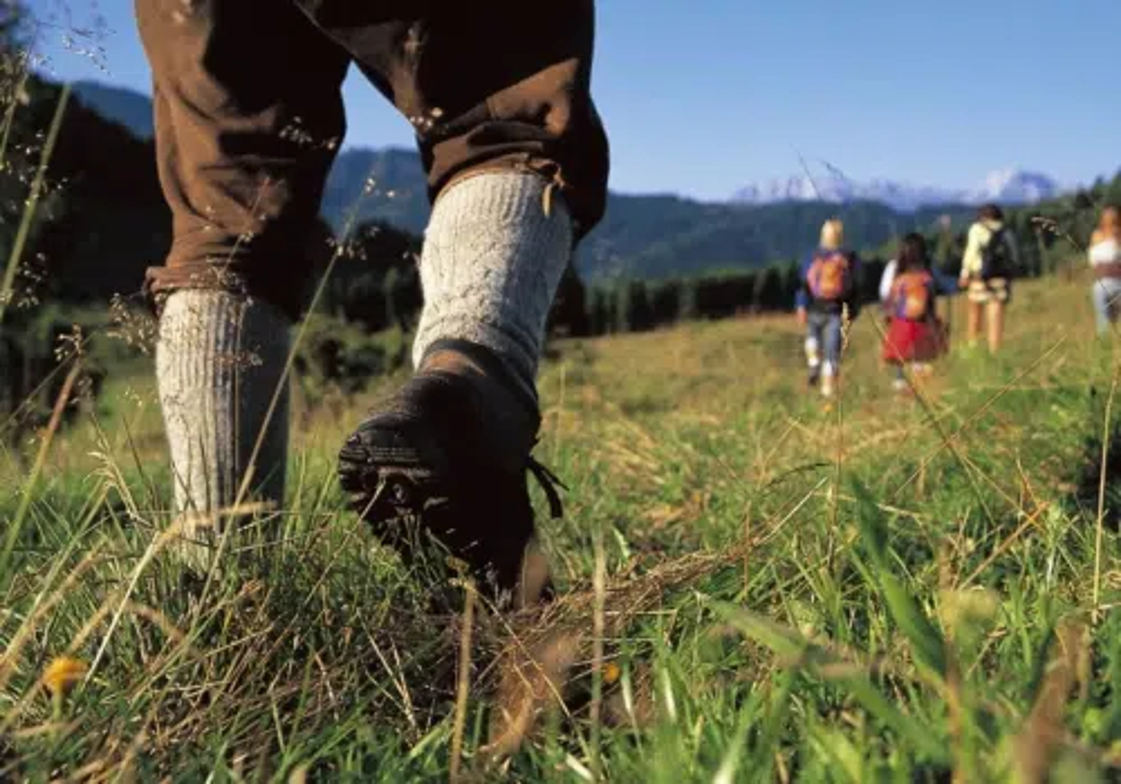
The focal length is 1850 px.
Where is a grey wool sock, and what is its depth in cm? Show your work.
Position in the image: (494, 267)
Edge pixels: (485, 346), (510, 171)
Span in pixels = √((510 − 485)² + (346 − 171)²) = 177 px
True span ≈ 16.5 cm
Distance from the camera = focal length × true span ÷ span in pixels = 1850 × 16.5 ÷ 177 = 172.5 cm
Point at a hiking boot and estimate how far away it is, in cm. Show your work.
Position in the image: (456, 471)
Edge pixels: (420, 364), (512, 608)
Span in pixels = √((512 − 420)² + (608 − 364)²) = 261 px
True span ≈ 22.3 cm
Distance from the camera = focal length × true span ÷ span in pixels = 1850 × 22.3 ÷ 261 = 158.1 cm
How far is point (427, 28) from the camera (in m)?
1.770
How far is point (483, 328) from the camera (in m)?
1.661
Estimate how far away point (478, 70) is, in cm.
179.5
